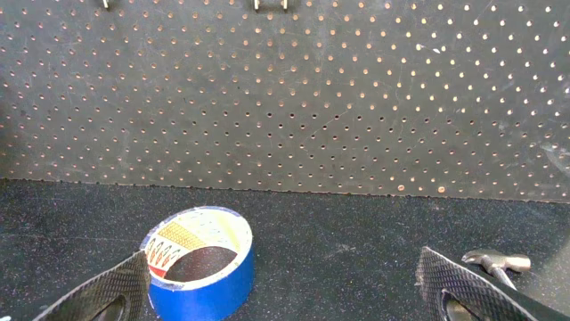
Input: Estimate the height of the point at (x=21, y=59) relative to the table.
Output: about 15.7 cm
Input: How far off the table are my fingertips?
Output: about 15.1 cm
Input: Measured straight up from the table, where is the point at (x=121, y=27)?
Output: about 19.1 cm
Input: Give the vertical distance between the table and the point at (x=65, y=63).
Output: about 15.4 cm
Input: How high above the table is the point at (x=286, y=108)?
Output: about 11.1 cm
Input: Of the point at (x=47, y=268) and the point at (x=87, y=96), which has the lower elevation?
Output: the point at (x=47, y=268)
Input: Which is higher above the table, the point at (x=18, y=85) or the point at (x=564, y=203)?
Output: the point at (x=18, y=85)
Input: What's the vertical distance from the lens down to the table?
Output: about 22.9 cm
